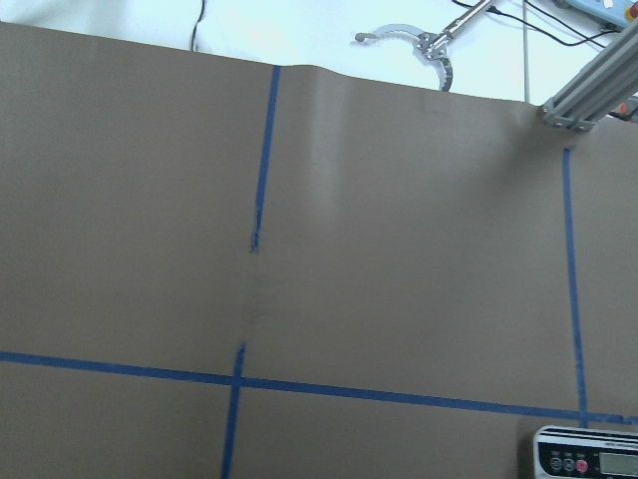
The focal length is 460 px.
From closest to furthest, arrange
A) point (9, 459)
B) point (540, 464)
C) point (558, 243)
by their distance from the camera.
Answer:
1. point (9, 459)
2. point (540, 464)
3. point (558, 243)

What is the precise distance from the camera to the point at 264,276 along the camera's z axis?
0.523 m

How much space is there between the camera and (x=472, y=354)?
540mm

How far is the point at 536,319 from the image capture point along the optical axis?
565mm

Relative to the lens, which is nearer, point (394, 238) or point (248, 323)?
point (248, 323)

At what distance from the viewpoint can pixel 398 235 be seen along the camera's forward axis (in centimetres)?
56.1

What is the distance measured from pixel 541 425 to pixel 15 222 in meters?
0.627

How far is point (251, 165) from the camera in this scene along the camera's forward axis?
55.1cm

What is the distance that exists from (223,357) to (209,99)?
1.000 ft

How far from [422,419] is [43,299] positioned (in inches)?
16.70

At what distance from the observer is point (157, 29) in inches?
25.93

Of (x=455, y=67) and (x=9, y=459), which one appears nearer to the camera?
(x=9, y=459)

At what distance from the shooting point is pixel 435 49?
0.748 m

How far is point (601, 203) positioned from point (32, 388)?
710 mm

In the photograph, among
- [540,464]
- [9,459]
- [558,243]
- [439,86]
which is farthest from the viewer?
[439,86]

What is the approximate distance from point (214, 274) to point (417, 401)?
10.46 inches

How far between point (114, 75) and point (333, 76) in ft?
0.873

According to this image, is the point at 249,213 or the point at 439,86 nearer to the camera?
the point at 249,213

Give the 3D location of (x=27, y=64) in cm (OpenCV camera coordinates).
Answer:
(-33.9, -20.6, 53.5)

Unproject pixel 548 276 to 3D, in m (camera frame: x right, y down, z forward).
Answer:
(0.287, 0.043, 0.581)

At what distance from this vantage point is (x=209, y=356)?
1.620ft

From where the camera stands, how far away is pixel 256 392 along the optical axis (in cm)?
49.3

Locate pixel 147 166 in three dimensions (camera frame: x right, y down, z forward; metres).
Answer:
(-0.197, -0.087, 0.531)
